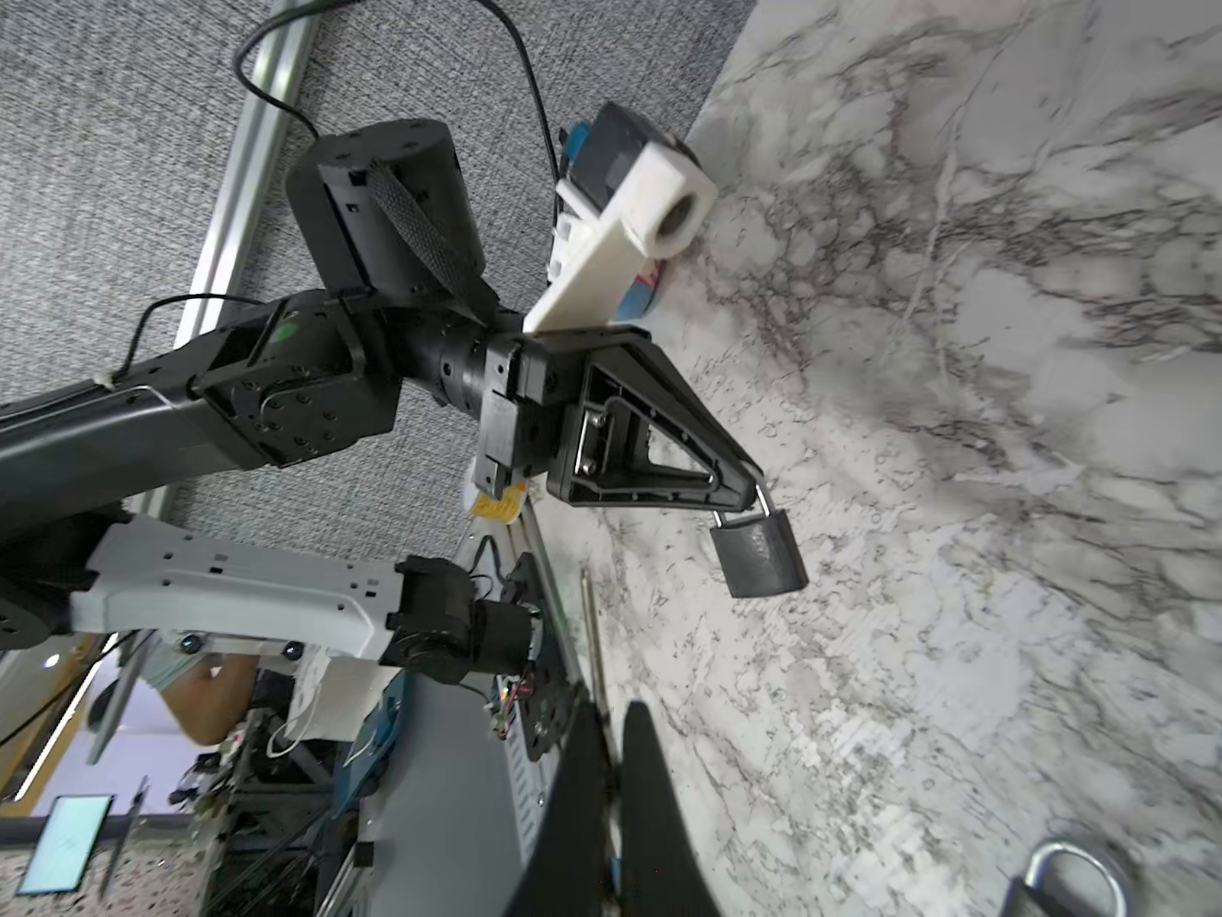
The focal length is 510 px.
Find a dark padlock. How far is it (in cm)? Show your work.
Position in the image: (761, 562)
Edges: (718, 558), (792, 532)
Span in the image = sqrt((792 - 718)**2 + (558 - 532)**2) = 78 px
Actual span ~ 3.1 cm
Depth = focal length * actual span / span in the image = 510 * 3.1 / 78 = 20.3 cm
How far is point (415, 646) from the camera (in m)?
0.427
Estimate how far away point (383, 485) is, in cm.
73.9
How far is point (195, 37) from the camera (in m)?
0.481
